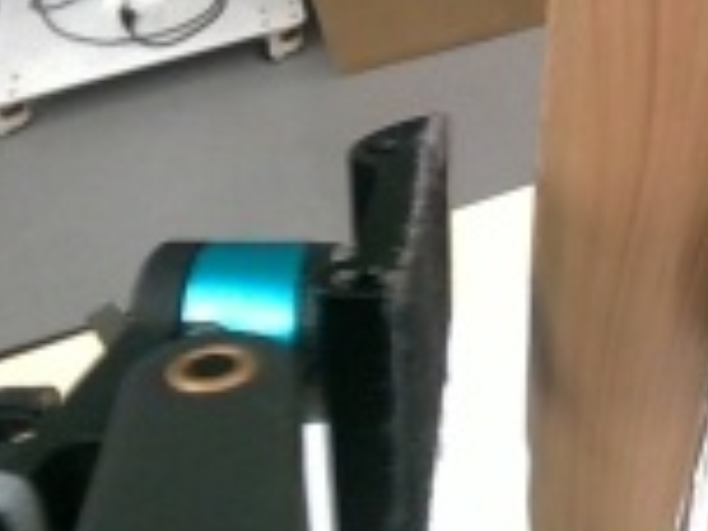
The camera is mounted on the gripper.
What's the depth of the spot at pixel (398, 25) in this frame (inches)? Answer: 76.0 inches.
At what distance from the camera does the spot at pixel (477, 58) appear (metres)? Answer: Its depth is about 1.912 metres.
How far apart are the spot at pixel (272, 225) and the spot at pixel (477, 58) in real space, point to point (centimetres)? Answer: Best guess: 53.6 centimetres.
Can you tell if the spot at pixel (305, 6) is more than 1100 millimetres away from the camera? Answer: yes
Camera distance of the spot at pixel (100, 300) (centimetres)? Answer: 167.8 centimetres or so.
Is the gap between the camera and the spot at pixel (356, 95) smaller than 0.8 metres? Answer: no
